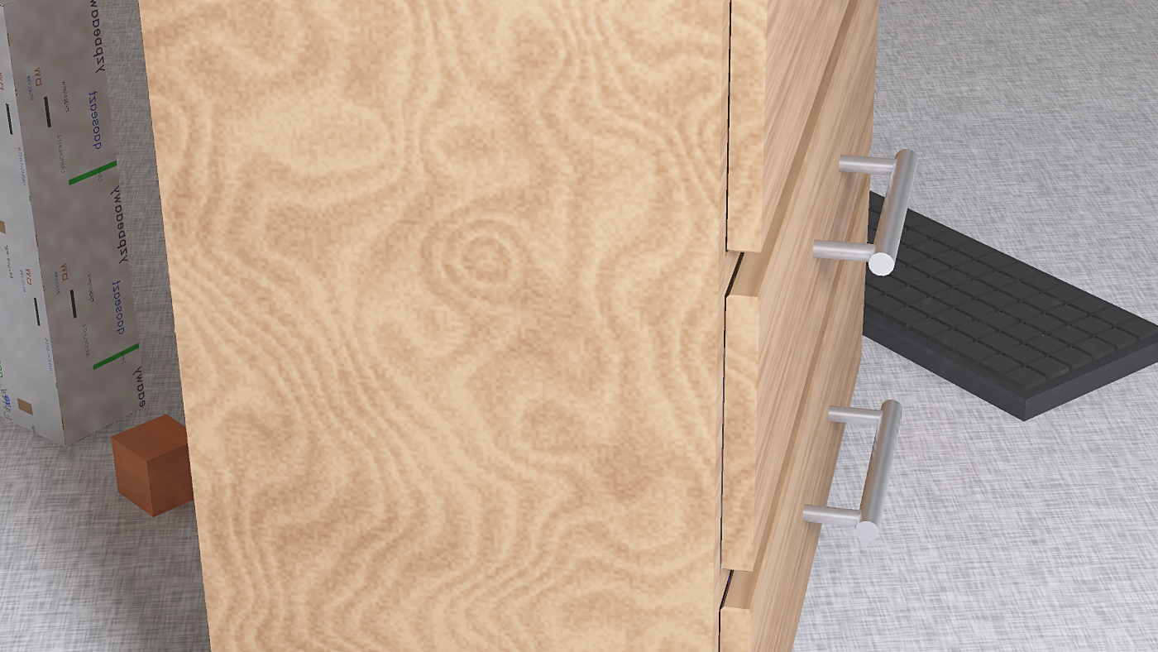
Compared with the spot at 538,467, is the cube at 154,465 closer to the camera? True or false? False.
Looking at this photo, what's the depth of the spot at 26,245 (inches)? Digits only. 46.5
Which is nearer in depth, the spot at 616,432 or the spot at 165,323? spot at 616,432
Pick the farther one: the spot at 576,495 or the spot at 12,242. spot at 12,242
What's the z-distance of the spot at 253,344 from the camera (inches)? Digits only. 32.5
what is distance between the spot at 26,245 and the cube at 154,465
[inches] Digits only. 5.4
